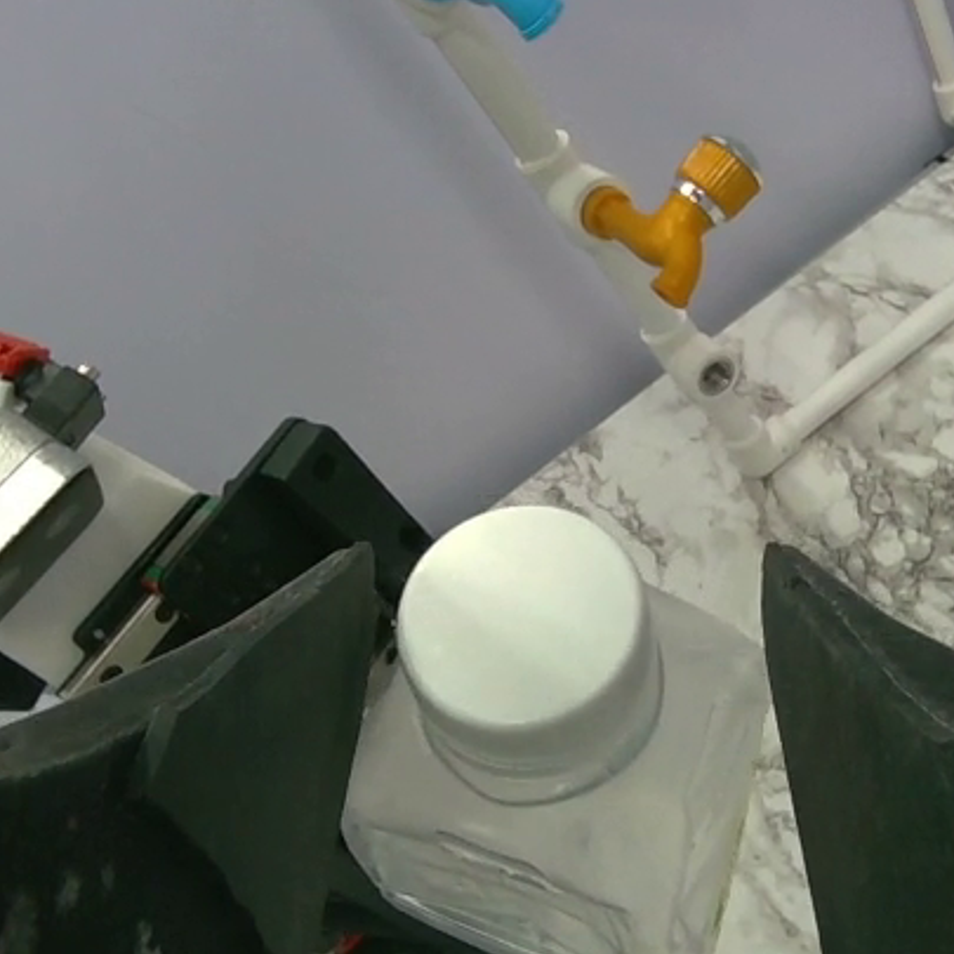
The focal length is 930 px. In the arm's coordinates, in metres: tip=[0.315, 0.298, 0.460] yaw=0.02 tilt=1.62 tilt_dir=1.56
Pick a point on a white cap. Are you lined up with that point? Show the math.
White cap: at (528, 646)
Spot straight below the gripper: (564, 568)
Offset right in the picture ≈ -0.007 m
Offset up in the picture ≈ -0.012 m
Picture right, in the arm's axes = (cos(yaw), sin(yaw)) = (cos(0.02), sin(0.02)) = (1.000, 0.020)
Picture up, in the arm's axes = (-sin(yaw), cos(yaw)) = (-0.020, 1.000)
Move = offset right × picture right + offset up × picture up = -0.007 × (1.000, 0.020) + (-0.012) × (-0.020, 1.000) = (-0.007, -0.012) m
Goal = tip + move = (0.315, 0.298) + (-0.007, -0.012) = (0.308, 0.286) m
Length of the move = √((-0.007)² + (-0.012)²) = 0.014 m
Lined up (within 0.02 m)? 0.014 < 0.02, so yes
